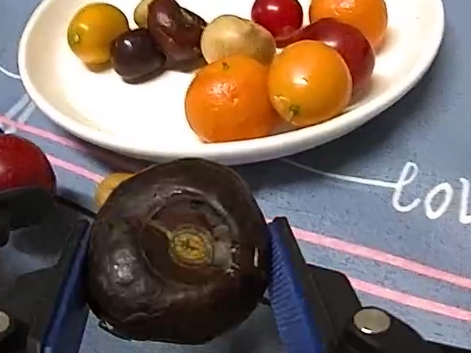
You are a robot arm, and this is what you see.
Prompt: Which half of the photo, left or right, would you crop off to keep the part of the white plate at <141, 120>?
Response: right

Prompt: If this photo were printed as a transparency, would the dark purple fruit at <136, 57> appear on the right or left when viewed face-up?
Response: left

